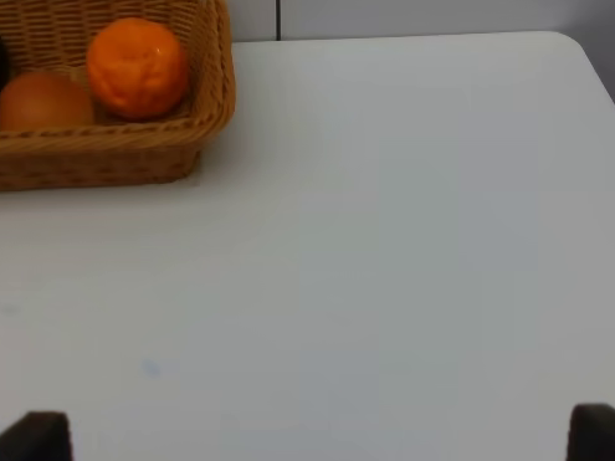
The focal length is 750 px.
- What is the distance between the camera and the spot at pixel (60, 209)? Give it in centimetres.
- Approximately 52.4 centimetres
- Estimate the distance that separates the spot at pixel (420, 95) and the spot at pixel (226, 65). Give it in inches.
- Approximately 7.0 inches
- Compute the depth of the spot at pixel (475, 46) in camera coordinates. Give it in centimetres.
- Approximately 68.4 centimetres
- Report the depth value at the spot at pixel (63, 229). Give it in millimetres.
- Approximately 510 millimetres
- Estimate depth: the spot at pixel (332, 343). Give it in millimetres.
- Approximately 449 millimetres
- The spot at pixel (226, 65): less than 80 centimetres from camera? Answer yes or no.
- Yes
